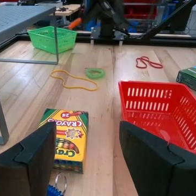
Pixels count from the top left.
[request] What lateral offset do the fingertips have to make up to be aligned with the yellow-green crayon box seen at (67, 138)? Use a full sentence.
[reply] Taken left-right from the claw, the yellow-green crayon box seen at (67, 138) is located 18mm left.
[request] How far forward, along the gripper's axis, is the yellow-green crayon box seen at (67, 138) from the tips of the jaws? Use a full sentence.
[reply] The along-axis distance from the fingertips to the yellow-green crayon box seen at (67, 138) works out to 115mm.
